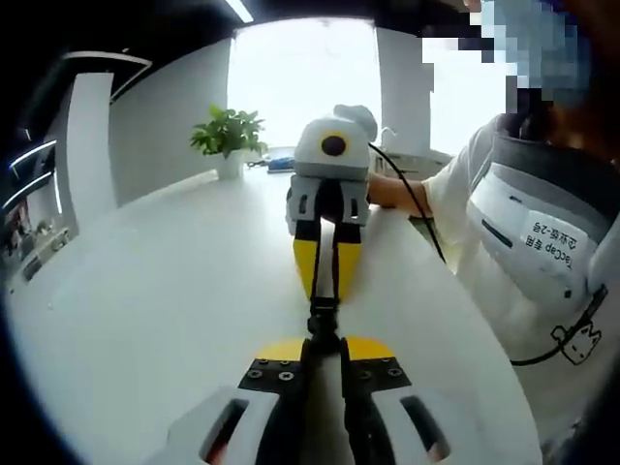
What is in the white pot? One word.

Plant

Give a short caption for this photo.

Two grippers meeting over a table

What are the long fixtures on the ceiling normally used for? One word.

Lighting

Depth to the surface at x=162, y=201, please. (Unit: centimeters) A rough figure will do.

61

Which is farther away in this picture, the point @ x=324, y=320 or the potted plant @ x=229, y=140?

potted plant

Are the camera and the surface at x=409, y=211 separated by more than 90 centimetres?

nope

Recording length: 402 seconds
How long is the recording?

402 seconds

